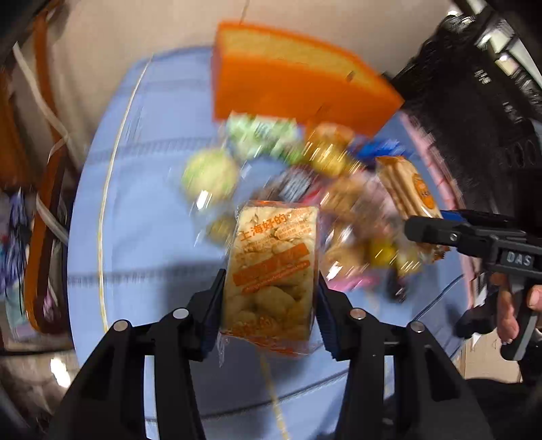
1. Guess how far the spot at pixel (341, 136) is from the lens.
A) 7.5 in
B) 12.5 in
B
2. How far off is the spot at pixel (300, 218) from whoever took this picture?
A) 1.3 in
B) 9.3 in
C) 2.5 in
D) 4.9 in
D
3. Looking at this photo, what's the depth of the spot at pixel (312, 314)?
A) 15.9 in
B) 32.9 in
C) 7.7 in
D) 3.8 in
D
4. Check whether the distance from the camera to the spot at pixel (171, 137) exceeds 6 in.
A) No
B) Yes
B
